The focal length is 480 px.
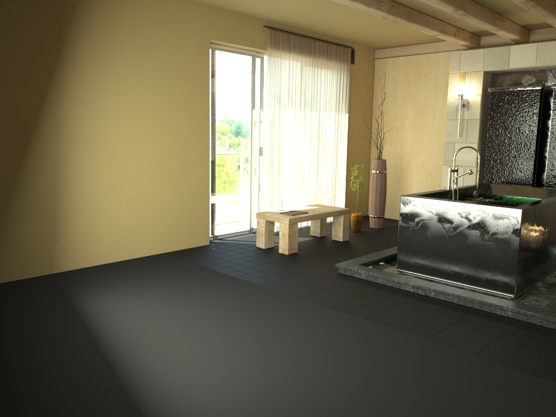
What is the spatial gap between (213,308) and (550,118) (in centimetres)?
489

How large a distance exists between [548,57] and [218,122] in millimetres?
3958

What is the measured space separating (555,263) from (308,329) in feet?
9.30

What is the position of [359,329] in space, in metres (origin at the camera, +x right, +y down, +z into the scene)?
(0.55, 0.86, 3.24)

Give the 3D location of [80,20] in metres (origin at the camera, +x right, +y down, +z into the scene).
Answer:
(-1.76, -1.61, 4.29)

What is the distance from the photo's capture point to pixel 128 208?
4.83m

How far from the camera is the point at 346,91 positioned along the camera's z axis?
281 inches

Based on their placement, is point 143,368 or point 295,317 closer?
point 143,368

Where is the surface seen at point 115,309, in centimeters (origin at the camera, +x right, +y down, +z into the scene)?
(-118, 79, 350)

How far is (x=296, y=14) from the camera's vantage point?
18.1ft

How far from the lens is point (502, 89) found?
19.8 feet

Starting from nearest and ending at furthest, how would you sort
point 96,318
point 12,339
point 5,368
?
point 5,368 < point 12,339 < point 96,318

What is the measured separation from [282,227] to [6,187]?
2.64 m

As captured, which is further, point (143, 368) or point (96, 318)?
point (96, 318)

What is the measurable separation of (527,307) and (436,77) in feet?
14.2

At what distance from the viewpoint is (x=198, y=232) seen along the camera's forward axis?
5.49 m

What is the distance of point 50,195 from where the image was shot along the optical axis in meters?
4.27

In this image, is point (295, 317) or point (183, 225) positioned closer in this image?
point (295, 317)

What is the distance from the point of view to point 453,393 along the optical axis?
2443 mm

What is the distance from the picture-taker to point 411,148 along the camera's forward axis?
24.0ft

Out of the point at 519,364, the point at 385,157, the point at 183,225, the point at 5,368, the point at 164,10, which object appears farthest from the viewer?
the point at 385,157

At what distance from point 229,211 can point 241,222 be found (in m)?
0.27

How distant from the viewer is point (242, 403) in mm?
2316
